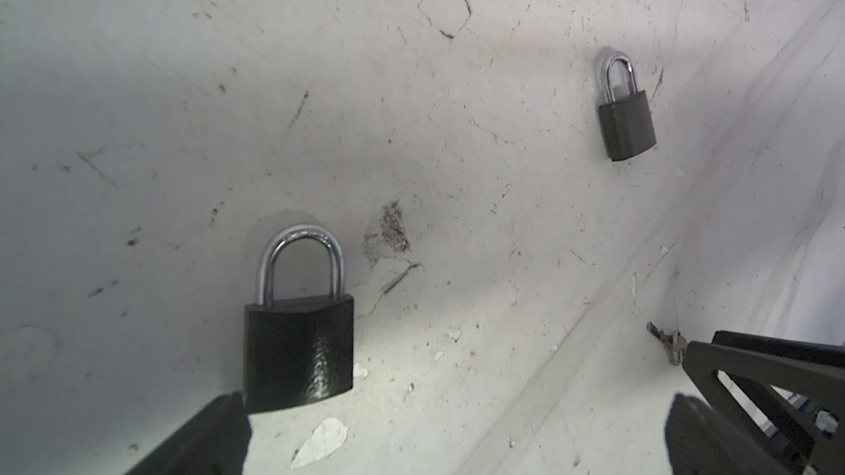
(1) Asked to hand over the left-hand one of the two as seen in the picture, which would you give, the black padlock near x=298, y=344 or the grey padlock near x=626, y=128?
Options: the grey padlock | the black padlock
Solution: the black padlock
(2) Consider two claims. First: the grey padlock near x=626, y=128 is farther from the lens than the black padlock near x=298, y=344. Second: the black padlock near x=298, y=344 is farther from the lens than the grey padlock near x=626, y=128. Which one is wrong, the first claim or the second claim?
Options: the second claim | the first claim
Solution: the second claim
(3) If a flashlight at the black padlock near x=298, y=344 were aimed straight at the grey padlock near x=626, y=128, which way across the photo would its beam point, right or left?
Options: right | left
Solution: right
